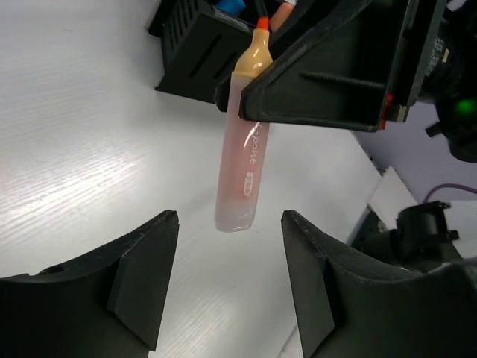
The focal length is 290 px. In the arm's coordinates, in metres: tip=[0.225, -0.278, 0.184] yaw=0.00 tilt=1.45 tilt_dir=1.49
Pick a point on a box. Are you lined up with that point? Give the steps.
Box: pixel (190, 60)
Going straight down, the gripper lands at: (229, 214)
Gap right in the image ~ 0.004 m
Gap up in the image ~ 0.238 m
Image right, in the arm's axes = (cos(yaw), sin(yaw)) = (cos(0.00), sin(0.00)) = (1.000, 0.000)
Image up, in the arm's axes = (-sin(yaw), cos(yaw)) = (0.000, 1.000)
Move = gap right * image right + gap up * image up = 0.004 * (1.000, 0.000) + 0.238 * (0.000, 1.000) = (0.004, 0.238) m
New position = tip + move = (0.225, -0.278) + (0.004, 0.238) = (0.229, -0.040) m
Distance to move = sqrt(0.004**2 + 0.238**2) = 0.238 m
Lined up (within 0.02 m)? 0.238 >= 0.02, so no
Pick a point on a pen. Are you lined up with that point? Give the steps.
Pen: pixel (241, 160)
Going straight down, the gripper lands at: (229, 214)
Gap right in the image ~ -0.007 m, ignoring height (the point only appears right of the landing spot because of the viewpoint)
Gap up in the image ~ 0.018 m
Image right, in the arm's axes = (cos(yaw), sin(yaw)) = (cos(0.00), sin(0.00)) = (1.000, 0.000)
Image up, in the arm's axes = (-sin(yaw), cos(yaw)) = (0.000, 1.000)
Move = gap right * image right + gap up * image up = -0.007 * (1.000, 0.000) + 0.018 * (0.000, 1.000) = (-0.007, 0.018) m
New position = tip + move = (0.225, -0.278) + (-0.007, 0.018) = (0.218, -0.260) m
Distance to move = sqrt((-0.007)**2 + 0.018**2) = 0.019 m
Lined up (within 0.02 m)? 0.019 < 0.02, so yes
